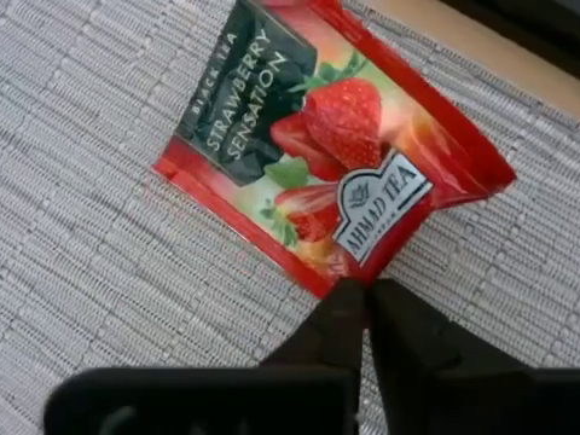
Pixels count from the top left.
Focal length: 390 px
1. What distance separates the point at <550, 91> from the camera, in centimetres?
Estimated at 9.9 cm.
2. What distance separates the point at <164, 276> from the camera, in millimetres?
It's about 112 mm away.
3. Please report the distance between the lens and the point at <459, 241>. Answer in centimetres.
It's roughly 10.0 cm from the lens.
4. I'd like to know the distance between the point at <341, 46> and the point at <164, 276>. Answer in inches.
About 3.0 in apart.
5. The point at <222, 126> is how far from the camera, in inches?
Depth: 4.2 in.
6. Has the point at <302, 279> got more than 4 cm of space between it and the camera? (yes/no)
Yes
